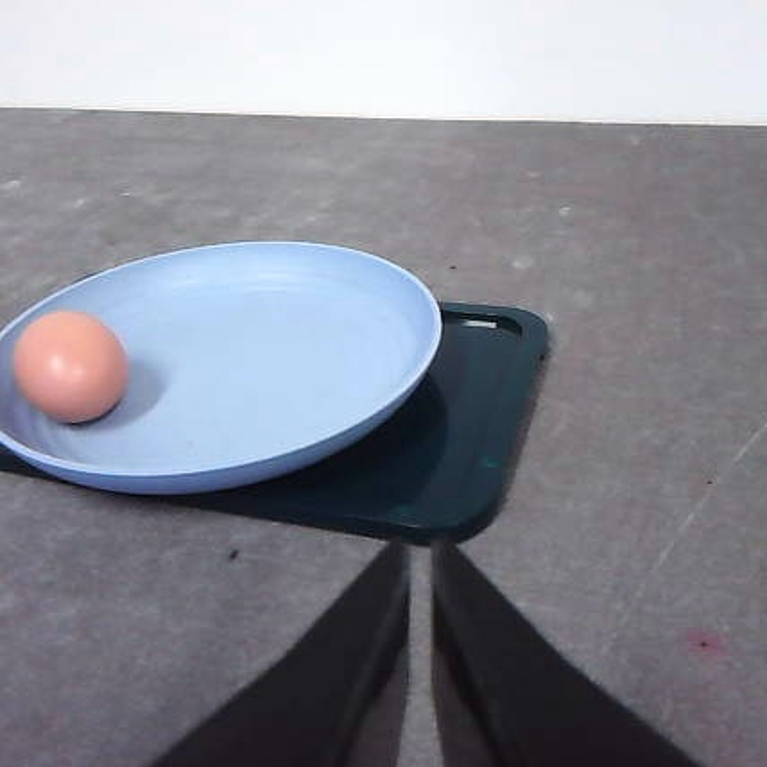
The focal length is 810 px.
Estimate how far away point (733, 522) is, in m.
0.290
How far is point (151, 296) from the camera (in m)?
0.416
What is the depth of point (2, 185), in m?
0.619
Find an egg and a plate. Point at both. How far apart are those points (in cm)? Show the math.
Egg: at (68, 361), depth ≈ 32.3 cm
Plate: at (271, 350), depth ≈ 38.5 cm
Offset in the image plane ≈ 6.9 cm
Depth offset = 38.5 - 32.3 = 6.2 cm
Straight-line distance = √(offset in the image plane² + depth offset²) = √(6.9² + 6.2²) = 9.3 cm
